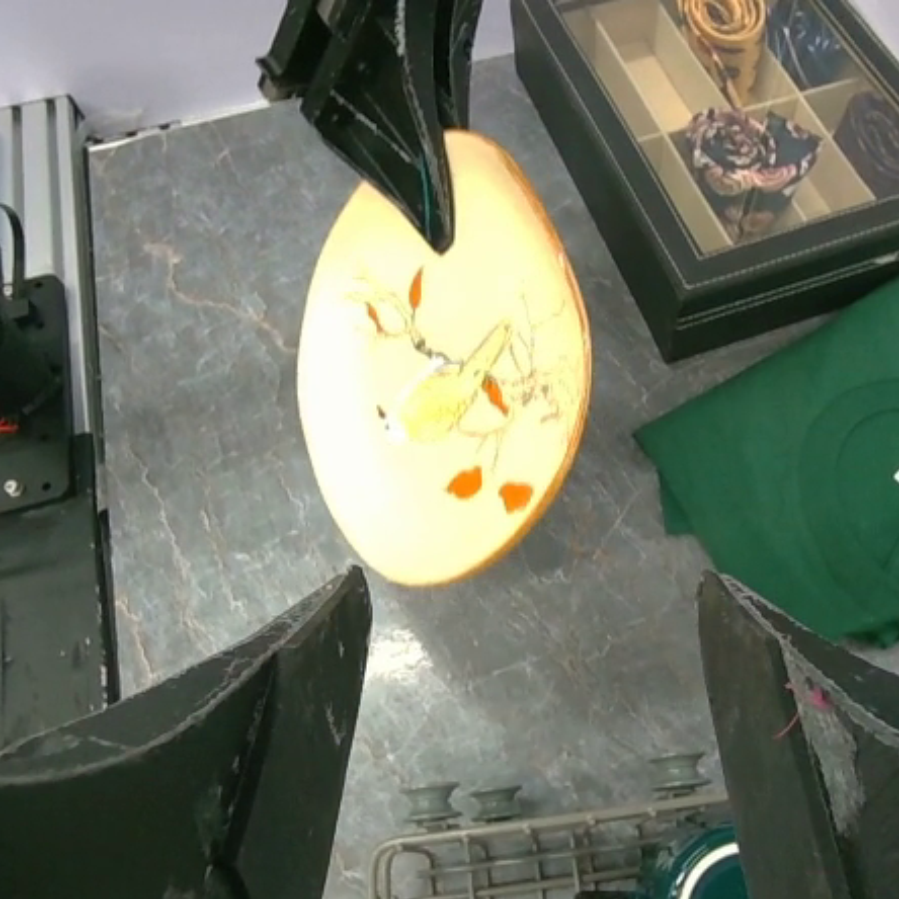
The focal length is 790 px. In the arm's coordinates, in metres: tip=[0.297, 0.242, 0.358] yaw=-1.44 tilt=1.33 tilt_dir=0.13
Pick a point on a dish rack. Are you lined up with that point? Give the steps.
Dish rack: pixel (472, 895)
Where the gripper would land if lowered straight down: (536, 789)
Error right in the image ≈ -0.035 m
Error up in the image ≈ -0.055 m
Image right, in the arm's axes = (cos(yaw), sin(yaw)) = (cos(-1.44), sin(-1.44)) = (0.130, -0.991)
Image up, in the arm's axes = (-sin(yaw), cos(yaw)) = (0.991, 0.130)
Move = error right × image right + error up × image up = -0.035 × (0.130, -0.991) + (-0.055) × (0.991, 0.130) = (-0.059, 0.028) m
New position = tip + move = (0.297, 0.242) + (-0.059, 0.028) = (0.238, 0.270) m
Distance to move = √((-0.059)² + 0.028²) = 0.065 m
Lined up (within 0.02 m)? 0.065 ≥ 0.02, so no
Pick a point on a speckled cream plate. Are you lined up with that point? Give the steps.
Speckled cream plate: pixel (446, 365)
Where the gripper would land if lowered straight down: (536, 789)
Error right in the image ≈ -0.042 m
Error up in the image ≈ 0.173 m
Image right, in the arm's axes = (cos(yaw), sin(yaw)) = (cos(-1.44), sin(-1.44)) = (0.130, -0.991)
Image up, in the arm's axes = (-sin(yaw), cos(yaw)) = (0.991, 0.130)
Move = error right × image right + error up × image up = -0.042 × (0.130, -0.991) + 0.173 × (0.991, 0.130) = (0.166, 0.064) m
New position = tip + move = (0.297, 0.242) + (0.166, 0.064) = (0.463, 0.306) m
Distance to move = √(0.166² + 0.064²) = 0.178 m
Lined up (within 0.02 m)? 0.178 ≥ 0.02, so no
